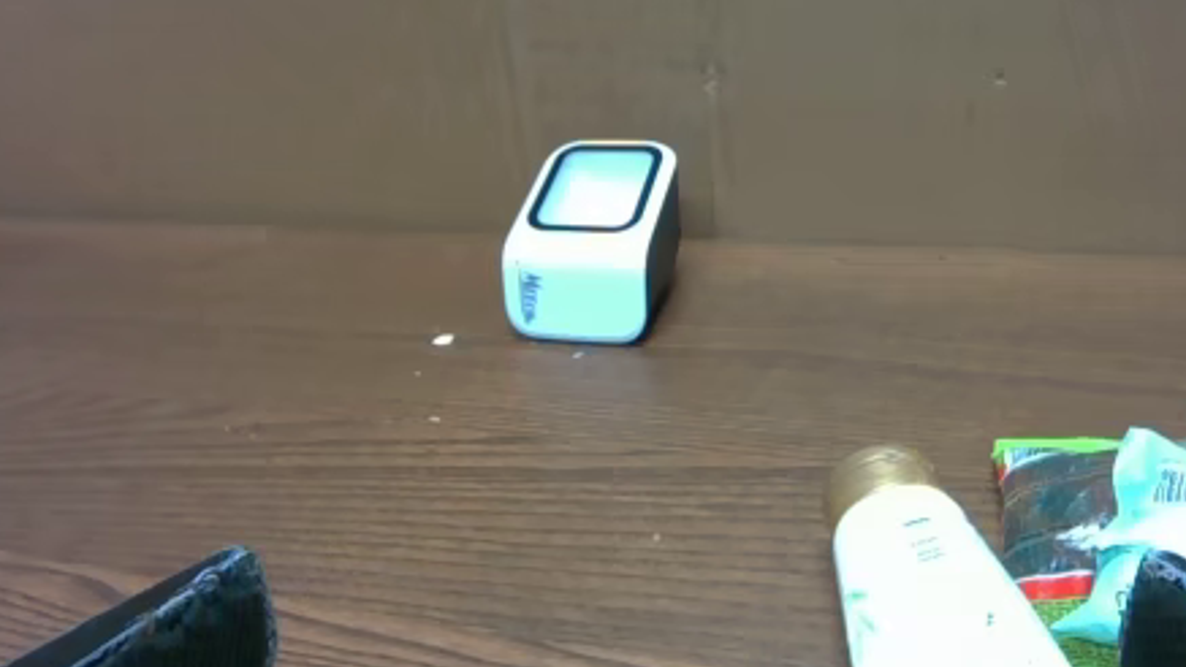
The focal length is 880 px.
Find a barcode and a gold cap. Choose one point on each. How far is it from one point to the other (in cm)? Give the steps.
Barcode: pixel (1184, 486), depth ≈ 27.9 cm
Gold cap: pixel (877, 467), depth ≈ 33.8 cm
Offset in the image plane ≈ 8.6 cm
Depth offset = 33.8 - 27.9 = 5.9 cm
Straight-line distance = √(offset in the image plane² + depth offset²) = √(8.6² + 5.9²) = 10.4 cm
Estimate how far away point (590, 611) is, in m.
0.342
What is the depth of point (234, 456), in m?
0.455
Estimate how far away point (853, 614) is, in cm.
29.6
